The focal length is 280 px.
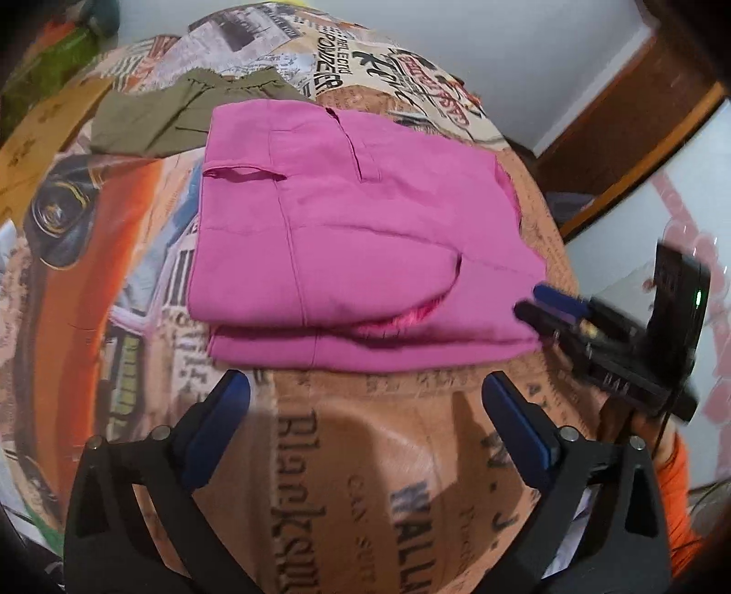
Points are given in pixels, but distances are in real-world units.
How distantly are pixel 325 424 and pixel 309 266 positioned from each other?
0.064m

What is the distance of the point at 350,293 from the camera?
11.8 cm

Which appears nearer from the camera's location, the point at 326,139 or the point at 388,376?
the point at 388,376

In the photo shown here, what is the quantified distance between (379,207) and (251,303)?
9.3 cm

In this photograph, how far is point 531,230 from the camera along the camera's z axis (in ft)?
1.131

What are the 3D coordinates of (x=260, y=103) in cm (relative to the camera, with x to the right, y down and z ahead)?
(-8.1, -14.6, 16.5)

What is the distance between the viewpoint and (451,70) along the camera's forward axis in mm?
1223

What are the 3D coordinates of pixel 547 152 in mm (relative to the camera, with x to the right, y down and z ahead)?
(1505, -1188, 1754)

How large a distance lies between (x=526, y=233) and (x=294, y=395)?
0.359 m

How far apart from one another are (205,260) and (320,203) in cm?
6.6

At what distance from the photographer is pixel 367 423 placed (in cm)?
10.4

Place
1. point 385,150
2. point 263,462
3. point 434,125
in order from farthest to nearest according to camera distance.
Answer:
point 434,125 → point 385,150 → point 263,462

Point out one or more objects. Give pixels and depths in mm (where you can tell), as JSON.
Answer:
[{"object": "olive garment", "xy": [151, 119]}, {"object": "pink pants", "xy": [357, 238], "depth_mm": 134}, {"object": "bed", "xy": [389, 457], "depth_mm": 97}]

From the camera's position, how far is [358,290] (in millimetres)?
121

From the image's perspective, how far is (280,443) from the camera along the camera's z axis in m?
0.092

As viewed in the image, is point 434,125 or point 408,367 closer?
point 408,367

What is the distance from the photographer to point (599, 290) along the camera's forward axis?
1.030m

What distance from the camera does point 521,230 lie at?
332 mm
